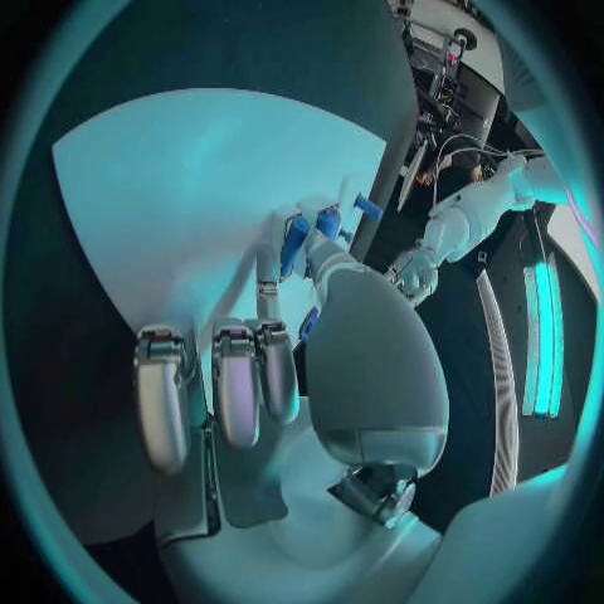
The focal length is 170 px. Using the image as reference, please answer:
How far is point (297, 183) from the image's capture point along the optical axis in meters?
0.124

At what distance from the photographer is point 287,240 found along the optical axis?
0.126 meters

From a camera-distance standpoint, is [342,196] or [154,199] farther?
[342,196]

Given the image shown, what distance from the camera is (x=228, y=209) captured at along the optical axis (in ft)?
0.294

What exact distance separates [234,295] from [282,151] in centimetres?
9.4

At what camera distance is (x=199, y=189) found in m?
0.069

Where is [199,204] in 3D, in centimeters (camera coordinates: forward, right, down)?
(7.3, -5.1, -3.9)

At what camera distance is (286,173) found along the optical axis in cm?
11.0

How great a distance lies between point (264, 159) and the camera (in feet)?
0.295

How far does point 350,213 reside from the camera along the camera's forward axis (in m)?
0.250

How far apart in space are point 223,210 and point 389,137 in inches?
13.35

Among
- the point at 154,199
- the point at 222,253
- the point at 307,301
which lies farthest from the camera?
the point at 307,301

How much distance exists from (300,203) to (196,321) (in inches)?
4.48

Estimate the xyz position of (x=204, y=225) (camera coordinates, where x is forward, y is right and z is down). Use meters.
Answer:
(0.082, -0.052, -0.033)

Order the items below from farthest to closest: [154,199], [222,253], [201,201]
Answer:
[222,253]
[201,201]
[154,199]

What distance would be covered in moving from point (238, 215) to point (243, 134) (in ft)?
0.131

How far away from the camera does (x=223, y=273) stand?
0.111 metres

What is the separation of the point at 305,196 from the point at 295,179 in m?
0.023

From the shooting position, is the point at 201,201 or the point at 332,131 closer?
the point at 201,201

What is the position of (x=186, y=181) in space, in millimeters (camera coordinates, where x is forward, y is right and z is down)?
(62, -52, -44)

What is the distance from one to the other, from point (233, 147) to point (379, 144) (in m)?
0.265

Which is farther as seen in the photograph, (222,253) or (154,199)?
(222,253)

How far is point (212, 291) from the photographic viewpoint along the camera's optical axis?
109 mm
